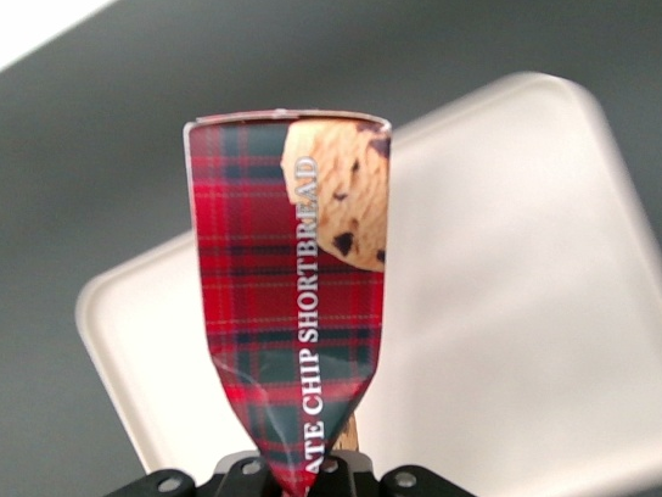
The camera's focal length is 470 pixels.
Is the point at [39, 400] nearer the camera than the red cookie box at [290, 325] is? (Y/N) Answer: N
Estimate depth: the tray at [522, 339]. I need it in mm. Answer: It's roughly 329 mm from the lens.
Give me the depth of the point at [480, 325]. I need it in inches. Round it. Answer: Maybe 13 in.
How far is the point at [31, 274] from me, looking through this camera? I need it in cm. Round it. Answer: About 38 cm from the camera.
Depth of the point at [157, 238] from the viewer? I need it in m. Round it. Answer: I'd say 0.36 m.
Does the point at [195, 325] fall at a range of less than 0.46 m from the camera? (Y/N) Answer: Y
